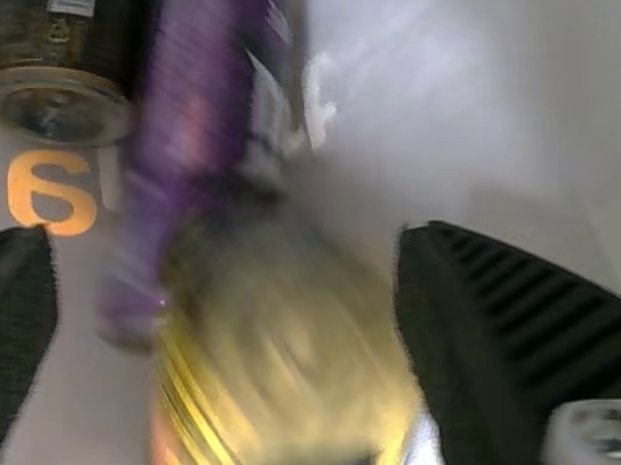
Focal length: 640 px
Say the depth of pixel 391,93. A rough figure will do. ~262 millimeters
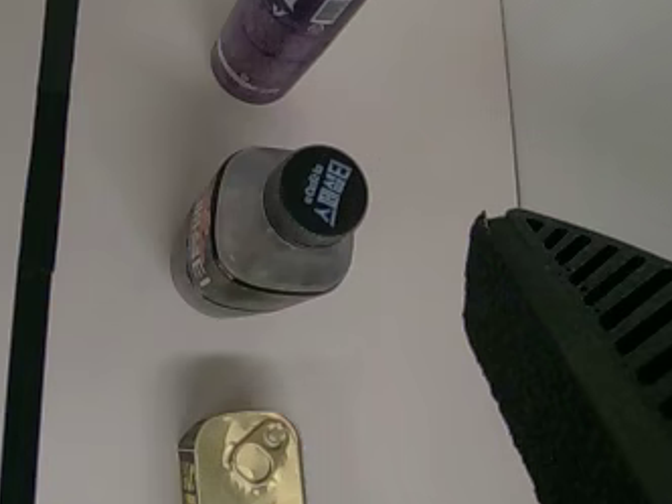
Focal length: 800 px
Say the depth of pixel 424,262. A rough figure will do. ~518 millimeters
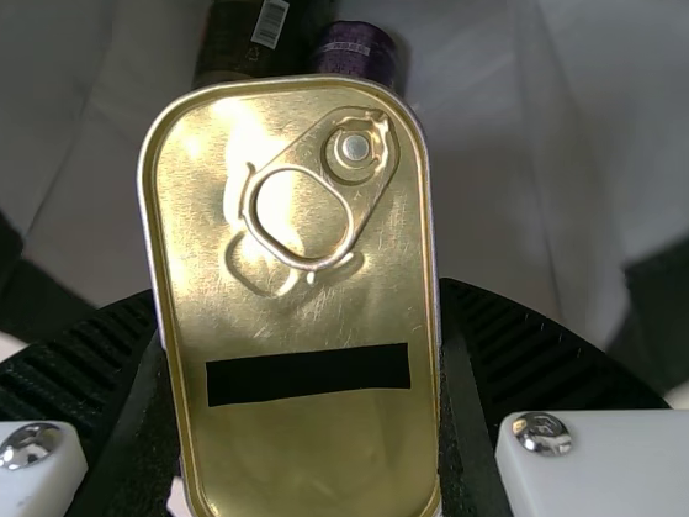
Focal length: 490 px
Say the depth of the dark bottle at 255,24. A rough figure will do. ~282 millimeters
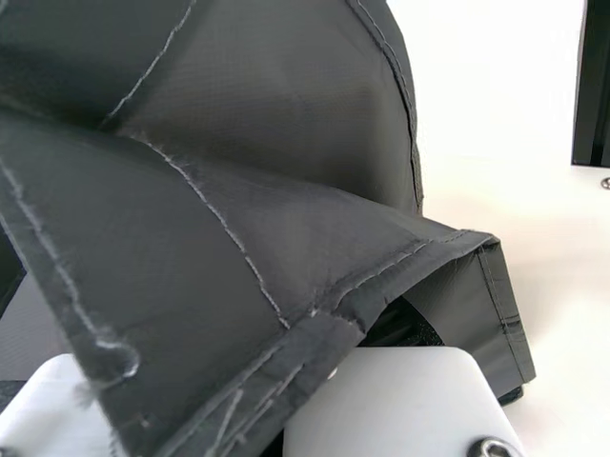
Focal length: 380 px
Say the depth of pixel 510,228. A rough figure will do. ~389 millimeters
